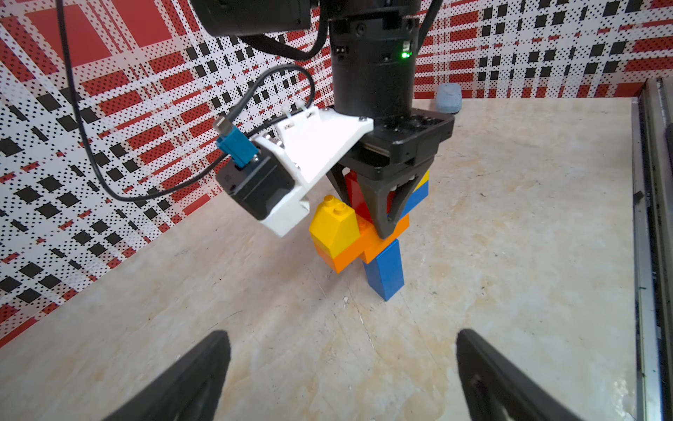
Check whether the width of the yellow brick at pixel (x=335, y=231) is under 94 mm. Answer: yes
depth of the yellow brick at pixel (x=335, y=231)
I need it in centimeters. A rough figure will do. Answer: 18 cm
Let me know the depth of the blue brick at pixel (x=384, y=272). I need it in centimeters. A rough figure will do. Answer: 25 cm
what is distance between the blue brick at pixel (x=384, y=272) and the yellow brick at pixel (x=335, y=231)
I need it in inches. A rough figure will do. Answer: 4 in
